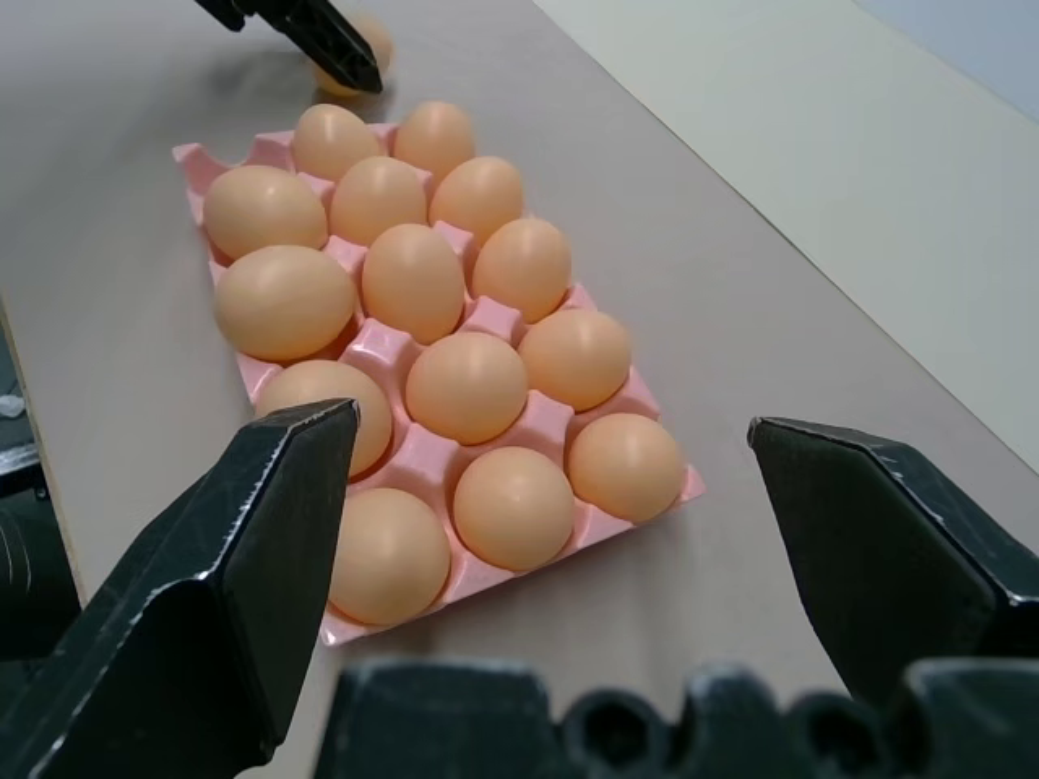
Q1. What does the light orange-tan egg at (466, 382) measure across?
(A) 8.1cm
(B) 2.1cm
(C) 4.1cm
A1. (C)

Q2. What's the depth of the light orange-tan egg at (466, 382) in this frame?
(A) 14.0cm
(B) 9.0cm
(C) 5.9cm
(D) 21.6cm
A2. (D)

